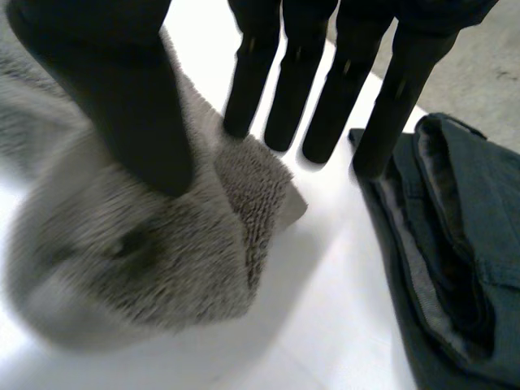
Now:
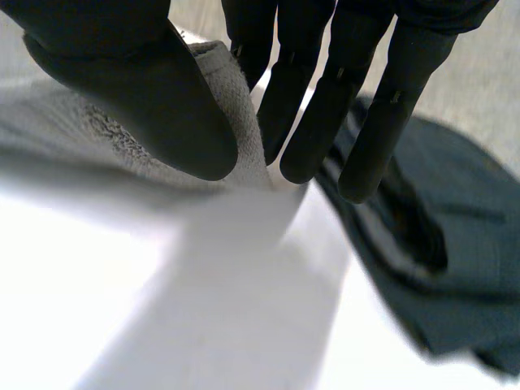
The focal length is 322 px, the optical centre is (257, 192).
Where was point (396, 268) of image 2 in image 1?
[431, 330]
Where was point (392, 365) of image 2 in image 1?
out of view
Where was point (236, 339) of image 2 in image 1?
[251, 382]
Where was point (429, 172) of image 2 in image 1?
[496, 234]
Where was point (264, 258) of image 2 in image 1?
[295, 291]
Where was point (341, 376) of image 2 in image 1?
out of view
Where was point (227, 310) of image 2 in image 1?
[247, 348]
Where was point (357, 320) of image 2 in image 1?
[376, 378]
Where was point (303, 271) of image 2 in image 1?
[331, 312]
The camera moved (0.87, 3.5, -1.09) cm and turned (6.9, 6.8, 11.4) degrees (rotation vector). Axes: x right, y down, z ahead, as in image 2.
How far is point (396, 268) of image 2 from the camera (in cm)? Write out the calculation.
Same point in image 1: (431, 330)
Lens distortion: small
Without the rotation = (431, 330) rotated by (-6.9, -6.8, -11.4) degrees = (419, 334)
Disparity in y = 334 − 268 = 66 px
Pixels from centre = 334 − 192 = 142 px
Depth = (focal length × move down − pixels from centre × move ahead) ÷ disparity = (322 × 3.5 − 142 × (-1.09)) ÷ 66 = (1127 − (-154.78)) ÷ 66 = 1281.78 ÷ 66 = 19.4 cm
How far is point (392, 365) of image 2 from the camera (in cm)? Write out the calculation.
Same point in image 1: out of view, so can't triangulate
Depth by eye ≈ 15.4 cm
